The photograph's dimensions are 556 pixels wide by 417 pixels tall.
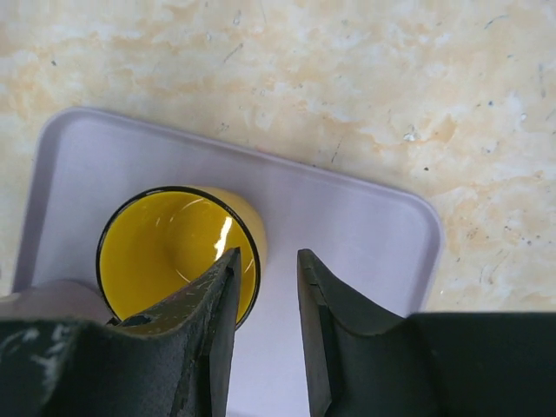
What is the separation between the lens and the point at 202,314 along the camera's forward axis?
81 millimetres

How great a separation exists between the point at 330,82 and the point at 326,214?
9.8cm

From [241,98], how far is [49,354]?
24.4cm

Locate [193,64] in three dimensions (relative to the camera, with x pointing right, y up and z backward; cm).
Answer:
(-6.3, 11.0, -25.4)

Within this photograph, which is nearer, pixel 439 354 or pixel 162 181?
pixel 439 354

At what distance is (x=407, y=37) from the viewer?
24.6cm

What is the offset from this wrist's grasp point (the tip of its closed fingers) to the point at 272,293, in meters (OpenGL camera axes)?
(-0.001, -0.043, -0.115)

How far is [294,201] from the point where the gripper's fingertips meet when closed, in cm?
11.3

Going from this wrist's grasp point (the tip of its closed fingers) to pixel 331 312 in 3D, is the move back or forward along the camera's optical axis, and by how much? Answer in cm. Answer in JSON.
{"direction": "back", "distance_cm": 6.7}

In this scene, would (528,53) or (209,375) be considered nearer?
(209,375)

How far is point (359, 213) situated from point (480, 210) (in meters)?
0.092

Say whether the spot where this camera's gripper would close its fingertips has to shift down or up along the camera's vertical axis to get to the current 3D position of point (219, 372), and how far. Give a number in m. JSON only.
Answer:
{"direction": "down", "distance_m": 0.024}

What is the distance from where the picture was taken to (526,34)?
0.243 meters

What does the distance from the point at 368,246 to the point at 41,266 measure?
0.259m

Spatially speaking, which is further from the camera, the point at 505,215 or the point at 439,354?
the point at 505,215

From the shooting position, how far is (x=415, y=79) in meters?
0.249

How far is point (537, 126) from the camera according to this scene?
248mm

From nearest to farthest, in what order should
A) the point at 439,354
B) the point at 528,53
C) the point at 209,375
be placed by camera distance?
the point at 439,354 < the point at 209,375 < the point at 528,53

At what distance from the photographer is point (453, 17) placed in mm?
244

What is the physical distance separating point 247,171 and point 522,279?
226 mm

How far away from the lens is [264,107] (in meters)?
0.255

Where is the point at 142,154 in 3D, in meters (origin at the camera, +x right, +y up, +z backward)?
(-0.103, 0.044, -0.259)

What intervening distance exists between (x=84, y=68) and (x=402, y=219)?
0.267 m

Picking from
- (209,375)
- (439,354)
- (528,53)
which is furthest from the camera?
(528,53)

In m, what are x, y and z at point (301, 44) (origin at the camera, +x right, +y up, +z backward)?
(0.017, 0.123, -0.250)

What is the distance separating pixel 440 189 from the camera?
0.255 m

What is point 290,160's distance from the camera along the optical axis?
0.836ft
